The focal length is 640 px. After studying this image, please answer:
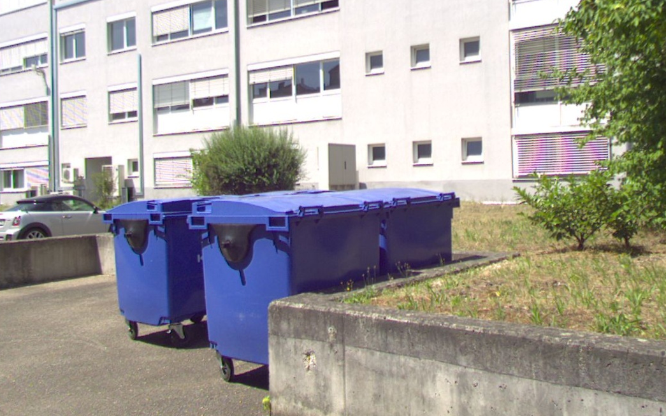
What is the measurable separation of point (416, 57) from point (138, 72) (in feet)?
43.1

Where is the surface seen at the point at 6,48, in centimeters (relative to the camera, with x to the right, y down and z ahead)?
(-1693, -804, 3276)

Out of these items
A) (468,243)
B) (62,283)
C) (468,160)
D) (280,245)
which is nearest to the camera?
(280,245)

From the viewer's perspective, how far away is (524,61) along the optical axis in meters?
18.8

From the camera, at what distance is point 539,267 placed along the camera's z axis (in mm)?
4871

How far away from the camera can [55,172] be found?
30.7m

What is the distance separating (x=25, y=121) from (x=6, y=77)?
2719 millimetres

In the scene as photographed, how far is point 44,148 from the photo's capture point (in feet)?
102

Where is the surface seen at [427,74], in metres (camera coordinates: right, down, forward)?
(3.09, -4.21, 20.29)

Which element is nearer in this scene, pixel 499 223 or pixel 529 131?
pixel 499 223

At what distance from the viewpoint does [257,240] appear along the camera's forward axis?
168 inches

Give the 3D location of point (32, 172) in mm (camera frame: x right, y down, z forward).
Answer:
(-14963, -1712, 31865)

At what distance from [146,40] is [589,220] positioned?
80.7ft

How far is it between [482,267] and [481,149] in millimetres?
15469

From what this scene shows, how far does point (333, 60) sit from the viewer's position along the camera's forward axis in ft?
73.4

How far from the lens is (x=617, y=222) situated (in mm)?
5804

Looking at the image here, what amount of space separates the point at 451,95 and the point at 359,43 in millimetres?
3918

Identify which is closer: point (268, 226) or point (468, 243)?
point (268, 226)

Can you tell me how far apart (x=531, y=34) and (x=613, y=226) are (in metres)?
14.1

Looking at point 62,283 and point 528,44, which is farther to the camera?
point 528,44

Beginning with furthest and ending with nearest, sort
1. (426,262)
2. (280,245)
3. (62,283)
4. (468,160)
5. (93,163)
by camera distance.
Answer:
(93,163), (468,160), (62,283), (426,262), (280,245)

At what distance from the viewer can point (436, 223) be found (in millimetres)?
5712

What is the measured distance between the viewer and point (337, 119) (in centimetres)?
2219
